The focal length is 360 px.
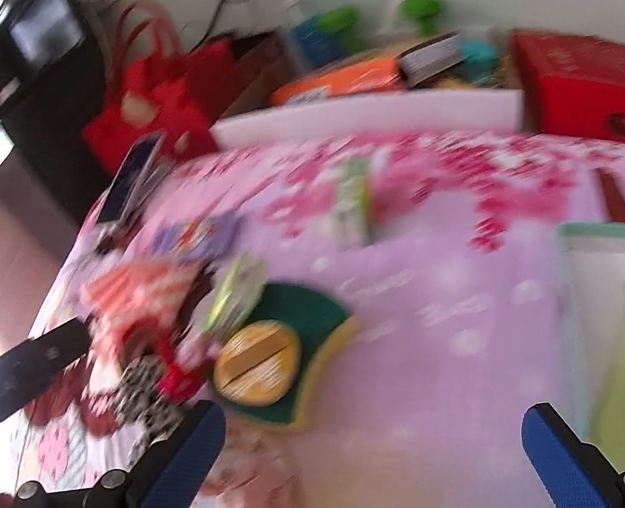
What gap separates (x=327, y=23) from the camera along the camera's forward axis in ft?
1.733

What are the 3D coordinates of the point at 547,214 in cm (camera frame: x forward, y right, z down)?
(24.9, 19.2, -3.9)

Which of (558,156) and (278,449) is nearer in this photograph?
(278,449)

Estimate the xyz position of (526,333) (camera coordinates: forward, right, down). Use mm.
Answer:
(196, 137, 49)

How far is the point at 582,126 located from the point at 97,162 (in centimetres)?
82.5

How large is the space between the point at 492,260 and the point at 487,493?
0.537ft

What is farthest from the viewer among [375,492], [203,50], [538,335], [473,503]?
[203,50]

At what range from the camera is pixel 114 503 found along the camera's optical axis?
5.6cm

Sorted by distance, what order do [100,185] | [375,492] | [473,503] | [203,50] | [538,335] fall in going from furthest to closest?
[100,185] > [203,50] > [538,335] > [375,492] > [473,503]

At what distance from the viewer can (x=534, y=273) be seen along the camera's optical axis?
22.1 cm

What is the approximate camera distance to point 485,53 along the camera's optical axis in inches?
18.20

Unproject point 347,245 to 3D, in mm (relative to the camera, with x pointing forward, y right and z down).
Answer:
(293, 29, -7)

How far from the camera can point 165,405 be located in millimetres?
197

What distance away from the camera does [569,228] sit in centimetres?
20.6

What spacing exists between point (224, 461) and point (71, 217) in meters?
0.640

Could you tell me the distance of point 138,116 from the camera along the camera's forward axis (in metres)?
0.514

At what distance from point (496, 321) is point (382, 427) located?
10.2 cm

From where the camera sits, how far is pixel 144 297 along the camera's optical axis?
285 mm

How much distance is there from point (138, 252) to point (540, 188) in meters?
0.432

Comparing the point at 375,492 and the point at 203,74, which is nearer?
the point at 375,492

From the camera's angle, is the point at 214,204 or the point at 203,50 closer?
the point at 214,204

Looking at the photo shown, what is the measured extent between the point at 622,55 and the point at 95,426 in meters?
0.848

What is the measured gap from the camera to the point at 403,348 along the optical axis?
0.220m
